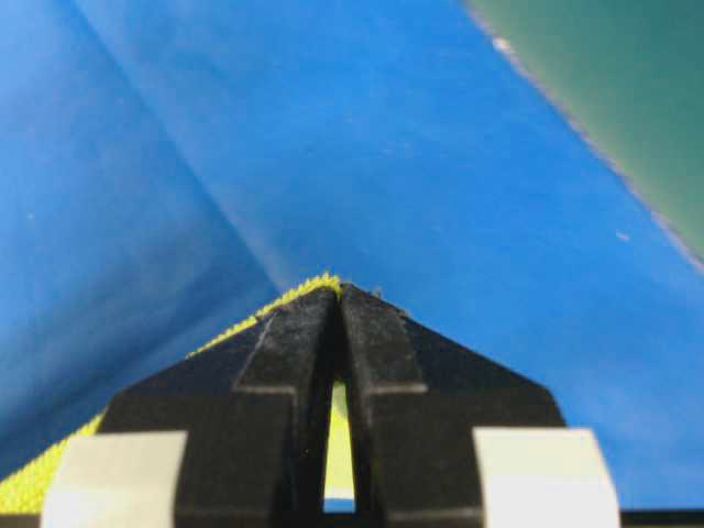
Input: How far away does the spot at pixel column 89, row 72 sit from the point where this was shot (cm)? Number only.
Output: 34.9
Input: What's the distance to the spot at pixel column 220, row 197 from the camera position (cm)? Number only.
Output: 33.0
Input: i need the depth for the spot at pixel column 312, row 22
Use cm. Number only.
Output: 36.0
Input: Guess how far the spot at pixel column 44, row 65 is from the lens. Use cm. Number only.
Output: 34.9
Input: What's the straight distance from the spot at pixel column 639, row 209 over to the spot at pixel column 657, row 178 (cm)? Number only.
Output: 1.9
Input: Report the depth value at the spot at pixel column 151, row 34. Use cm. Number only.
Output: 35.6
